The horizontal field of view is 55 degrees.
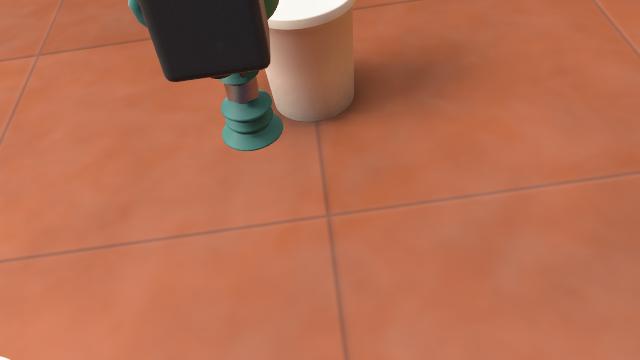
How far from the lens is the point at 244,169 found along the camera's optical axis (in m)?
0.512

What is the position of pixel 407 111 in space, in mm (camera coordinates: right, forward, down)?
(77, 541, -61)

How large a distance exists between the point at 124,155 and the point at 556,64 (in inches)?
15.81

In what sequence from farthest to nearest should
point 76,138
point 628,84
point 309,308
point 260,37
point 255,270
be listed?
point 76,138 → point 628,84 → point 255,270 → point 309,308 → point 260,37

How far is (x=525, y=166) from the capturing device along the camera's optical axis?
477 mm

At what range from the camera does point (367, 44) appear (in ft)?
2.046

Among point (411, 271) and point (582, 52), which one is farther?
point (582, 52)

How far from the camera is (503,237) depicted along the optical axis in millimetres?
431

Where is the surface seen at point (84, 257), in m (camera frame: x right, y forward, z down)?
(-0.178, 0.462, 0.059)

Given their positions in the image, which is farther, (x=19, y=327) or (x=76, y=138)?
(x=76, y=138)

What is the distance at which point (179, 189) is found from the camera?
0.503 metres

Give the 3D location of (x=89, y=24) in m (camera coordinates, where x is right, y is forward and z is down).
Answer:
(-0.272, 0.720, -0.183)

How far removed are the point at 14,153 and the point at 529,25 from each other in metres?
0.512

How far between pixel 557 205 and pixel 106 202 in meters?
0.353

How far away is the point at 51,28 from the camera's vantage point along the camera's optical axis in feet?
2.374

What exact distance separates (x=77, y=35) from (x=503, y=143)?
0.495m

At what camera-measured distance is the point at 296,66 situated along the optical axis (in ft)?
1.636

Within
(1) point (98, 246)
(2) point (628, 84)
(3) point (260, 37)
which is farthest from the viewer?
(2) point (628, 84)

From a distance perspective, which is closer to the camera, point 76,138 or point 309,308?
point 309,308

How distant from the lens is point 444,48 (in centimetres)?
60.3

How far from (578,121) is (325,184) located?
0.713ft

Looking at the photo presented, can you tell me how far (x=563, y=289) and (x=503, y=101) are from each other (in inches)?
7.78

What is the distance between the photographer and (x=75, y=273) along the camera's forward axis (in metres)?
0.452
